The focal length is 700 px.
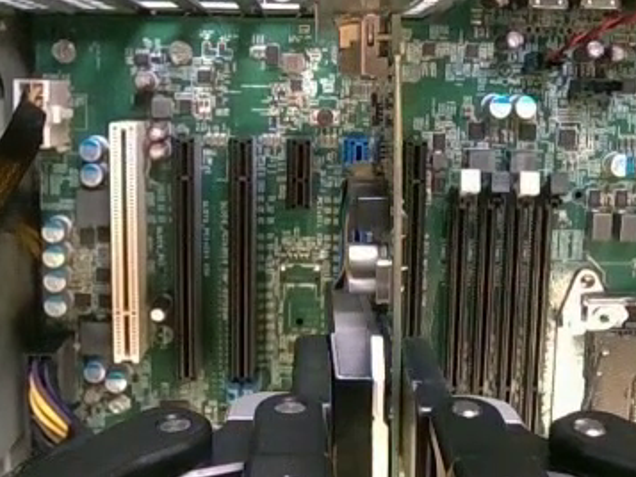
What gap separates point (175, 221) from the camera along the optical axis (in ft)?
0.837

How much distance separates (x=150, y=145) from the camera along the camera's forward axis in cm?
24.7

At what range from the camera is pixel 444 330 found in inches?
10.59

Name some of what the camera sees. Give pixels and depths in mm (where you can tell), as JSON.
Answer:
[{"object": "gpu", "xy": [362, 271]}, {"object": "motherboard", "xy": [275, 91], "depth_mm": 251}]

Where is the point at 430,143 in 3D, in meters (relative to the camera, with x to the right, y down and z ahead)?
(0.041, -0.035, 0.256)

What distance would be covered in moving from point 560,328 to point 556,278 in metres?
0.019

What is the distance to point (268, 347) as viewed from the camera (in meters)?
0.269

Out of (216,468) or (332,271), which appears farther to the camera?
(332,271)

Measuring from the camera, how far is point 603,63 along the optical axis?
25.0 centimetres

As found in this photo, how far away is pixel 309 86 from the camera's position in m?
0.251

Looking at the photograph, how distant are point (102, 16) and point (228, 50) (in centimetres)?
4.7

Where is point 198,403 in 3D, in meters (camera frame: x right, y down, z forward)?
(-0.045, 0.062, 0.273)

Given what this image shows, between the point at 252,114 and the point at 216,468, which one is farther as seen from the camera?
the point at 252,114

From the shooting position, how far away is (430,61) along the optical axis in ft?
0.821

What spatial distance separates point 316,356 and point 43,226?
150 mm

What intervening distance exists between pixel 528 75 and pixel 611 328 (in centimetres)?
10.0

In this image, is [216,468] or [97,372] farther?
[97,372]

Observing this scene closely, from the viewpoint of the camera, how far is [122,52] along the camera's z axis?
247 mm
